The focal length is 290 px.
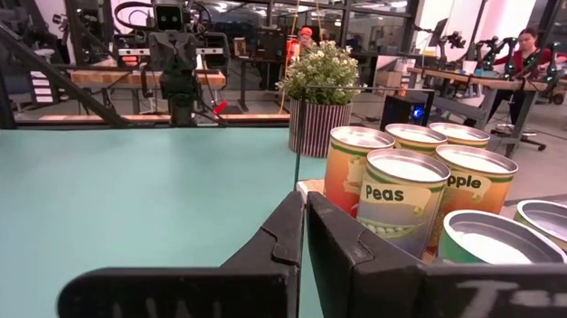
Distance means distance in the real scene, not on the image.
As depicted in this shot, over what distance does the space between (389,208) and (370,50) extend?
443.3 centimetres

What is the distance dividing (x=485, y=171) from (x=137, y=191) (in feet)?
1.409

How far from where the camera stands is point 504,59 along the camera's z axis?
8.696ft

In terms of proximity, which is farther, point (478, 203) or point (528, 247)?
point (478, 203)

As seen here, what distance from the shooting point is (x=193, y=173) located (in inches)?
19.50

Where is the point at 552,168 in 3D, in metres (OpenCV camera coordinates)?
(2.178, 0.077, 2.364)

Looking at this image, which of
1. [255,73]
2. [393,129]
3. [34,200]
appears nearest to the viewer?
[393,129]

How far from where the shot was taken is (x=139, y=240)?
0.334 metres

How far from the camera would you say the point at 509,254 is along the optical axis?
202mm

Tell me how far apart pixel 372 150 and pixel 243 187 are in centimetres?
24.5

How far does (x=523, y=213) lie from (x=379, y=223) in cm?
11.1

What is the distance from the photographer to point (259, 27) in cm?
343.7

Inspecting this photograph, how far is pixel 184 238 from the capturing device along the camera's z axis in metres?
0.346

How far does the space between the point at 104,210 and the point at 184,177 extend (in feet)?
0.429

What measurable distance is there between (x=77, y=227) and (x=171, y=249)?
4.80 inches

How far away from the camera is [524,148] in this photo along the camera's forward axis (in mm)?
2767

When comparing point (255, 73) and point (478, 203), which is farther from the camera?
point (255, 73)

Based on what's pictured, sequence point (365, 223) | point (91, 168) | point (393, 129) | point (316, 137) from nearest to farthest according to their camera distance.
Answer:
point (365, 223)
point (393, 129)
point (91, 168)
point (316, 137)

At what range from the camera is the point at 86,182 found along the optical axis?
442 millimetres

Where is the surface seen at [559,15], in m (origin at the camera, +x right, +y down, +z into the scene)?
(2.606, -1.352, 2.770)

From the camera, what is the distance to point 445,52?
3.127 m

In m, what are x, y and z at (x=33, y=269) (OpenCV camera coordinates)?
(-0.243, 0.108, 0.283)

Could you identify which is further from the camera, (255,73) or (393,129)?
(255,73)
